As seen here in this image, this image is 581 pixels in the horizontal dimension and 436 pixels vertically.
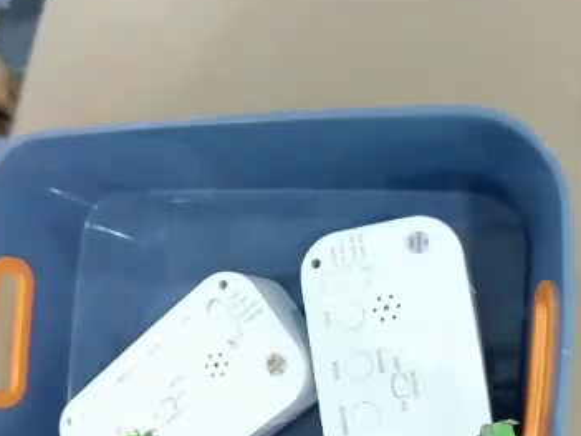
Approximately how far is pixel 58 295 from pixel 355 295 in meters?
0.192

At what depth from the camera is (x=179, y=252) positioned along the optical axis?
0.336m

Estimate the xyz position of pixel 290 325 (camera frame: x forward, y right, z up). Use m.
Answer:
(0.260, 0.000, -0.047)

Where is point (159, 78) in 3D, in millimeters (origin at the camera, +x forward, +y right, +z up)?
(379, -85, 91)

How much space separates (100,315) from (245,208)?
0.363 feet

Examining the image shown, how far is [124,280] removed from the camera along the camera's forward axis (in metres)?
0.344

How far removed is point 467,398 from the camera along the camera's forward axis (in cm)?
22.0

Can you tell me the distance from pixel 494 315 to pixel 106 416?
0.195m

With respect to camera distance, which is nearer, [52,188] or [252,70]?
[52,188]

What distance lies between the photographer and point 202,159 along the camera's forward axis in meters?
0.292

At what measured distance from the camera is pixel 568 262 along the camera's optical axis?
0.188 m

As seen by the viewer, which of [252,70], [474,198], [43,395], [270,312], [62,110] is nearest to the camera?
[270,312]

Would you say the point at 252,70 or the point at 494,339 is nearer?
the point at 494,339

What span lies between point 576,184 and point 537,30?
0.091m

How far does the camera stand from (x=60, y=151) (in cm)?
29.1

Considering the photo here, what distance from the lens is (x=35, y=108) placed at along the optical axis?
413 mm

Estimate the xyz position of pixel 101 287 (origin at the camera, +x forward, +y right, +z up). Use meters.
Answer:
(0.348, -0.114, -0.040)

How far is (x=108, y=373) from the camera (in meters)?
0.275

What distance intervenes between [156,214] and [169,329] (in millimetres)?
95

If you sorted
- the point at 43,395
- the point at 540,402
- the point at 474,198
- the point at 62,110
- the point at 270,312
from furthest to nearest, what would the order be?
the point at 62,110 > the point at 43,395 > the point at 474,198 > the point at 270,312 > the point at 540,402

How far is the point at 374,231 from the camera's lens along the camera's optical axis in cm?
23.7

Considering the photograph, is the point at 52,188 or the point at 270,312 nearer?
the point at 270,312

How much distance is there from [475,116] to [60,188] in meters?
0.228
